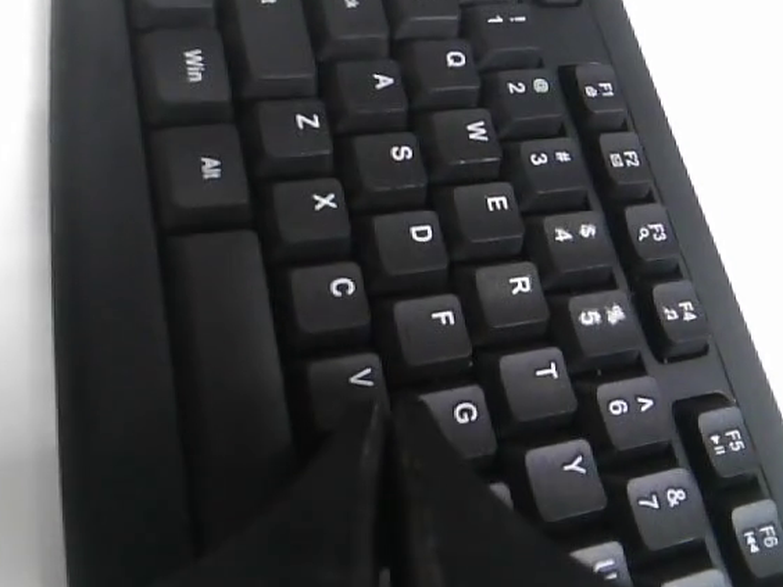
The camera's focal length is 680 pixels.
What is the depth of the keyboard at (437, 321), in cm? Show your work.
Physical span ~ 14.7 cm
Opposite edges: (56, 321), (742, 321)
Apparent span = 742 - 56 = 686 px
Depth = focal length * physical span / apparent span = 680 * 14.7 / 686 = 14.6 cm
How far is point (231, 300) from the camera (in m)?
0.131
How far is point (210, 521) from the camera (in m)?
0.118
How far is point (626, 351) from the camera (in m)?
0.146
